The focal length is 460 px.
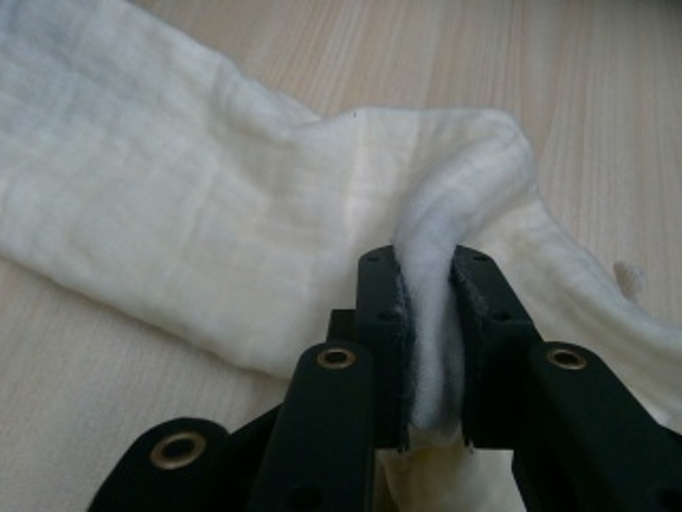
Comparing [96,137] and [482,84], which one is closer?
[96,137]

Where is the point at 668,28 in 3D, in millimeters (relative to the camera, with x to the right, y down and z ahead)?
(143, -99, 188)

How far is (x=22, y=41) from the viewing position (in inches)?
5.69

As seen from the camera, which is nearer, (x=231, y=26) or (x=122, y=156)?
(x=122, y=156)

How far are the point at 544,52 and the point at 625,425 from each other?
165 millimetres

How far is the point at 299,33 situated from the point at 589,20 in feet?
0.401

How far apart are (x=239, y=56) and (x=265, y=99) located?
3.5 cm

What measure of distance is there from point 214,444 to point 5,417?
0.081 metres

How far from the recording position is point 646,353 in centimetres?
9.6

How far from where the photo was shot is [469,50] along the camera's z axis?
17.2cm

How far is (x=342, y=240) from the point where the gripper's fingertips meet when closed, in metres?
0.023

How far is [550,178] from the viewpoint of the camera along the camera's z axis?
15.0 centimetres

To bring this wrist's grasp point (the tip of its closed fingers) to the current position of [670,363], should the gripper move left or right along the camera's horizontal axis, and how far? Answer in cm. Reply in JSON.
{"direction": "right", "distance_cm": 5.2}

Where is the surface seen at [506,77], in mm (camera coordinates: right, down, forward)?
(62, -67, 168)

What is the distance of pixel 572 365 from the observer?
0.219 feet

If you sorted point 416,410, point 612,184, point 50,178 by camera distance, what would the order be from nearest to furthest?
point 416,410, point 50,178, point 612,184

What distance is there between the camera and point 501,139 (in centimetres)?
12.9

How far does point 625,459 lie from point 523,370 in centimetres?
2.3

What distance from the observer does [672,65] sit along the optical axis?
0.179 meters

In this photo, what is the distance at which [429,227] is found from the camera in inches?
4.21

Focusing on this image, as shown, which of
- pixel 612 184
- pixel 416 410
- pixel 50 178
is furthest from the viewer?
pixel 612 184

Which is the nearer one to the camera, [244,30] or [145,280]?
[145,280]

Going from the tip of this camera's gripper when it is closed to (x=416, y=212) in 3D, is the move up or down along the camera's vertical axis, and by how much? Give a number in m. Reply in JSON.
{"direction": "up", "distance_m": 0.018}

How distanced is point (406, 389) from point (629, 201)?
11.7 cm

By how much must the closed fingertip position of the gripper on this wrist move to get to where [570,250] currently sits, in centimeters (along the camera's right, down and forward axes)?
(3.9, -0.9, 0.2)

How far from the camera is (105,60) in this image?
0.468 ft

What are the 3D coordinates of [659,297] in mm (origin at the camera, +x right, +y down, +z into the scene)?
(98, 13, 134)
